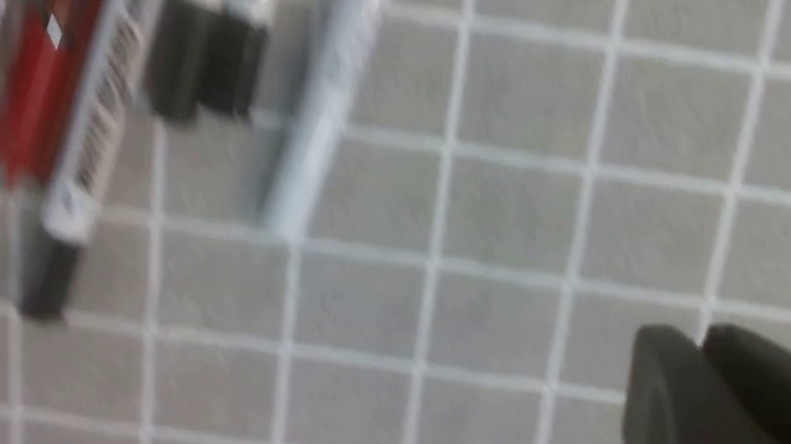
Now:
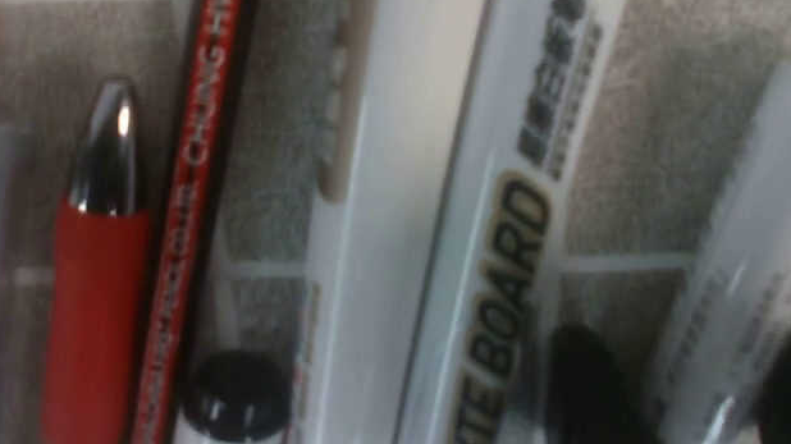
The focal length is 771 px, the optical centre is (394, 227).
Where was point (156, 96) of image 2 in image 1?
out of view
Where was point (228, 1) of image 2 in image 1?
out of view
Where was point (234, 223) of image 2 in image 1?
out of view
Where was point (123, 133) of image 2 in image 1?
out of view
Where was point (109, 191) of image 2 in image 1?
out of view
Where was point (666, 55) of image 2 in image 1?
out of view
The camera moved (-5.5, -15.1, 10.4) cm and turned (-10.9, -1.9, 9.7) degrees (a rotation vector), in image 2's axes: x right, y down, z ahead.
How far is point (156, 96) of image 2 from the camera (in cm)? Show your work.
Same point in image 1: out of view, so can't triangulate
Depth ≈ 10.5 cm
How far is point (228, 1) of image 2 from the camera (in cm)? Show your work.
Same point in image 1: out of view, so can't triangulate
Depth ≈ 9.5 cm
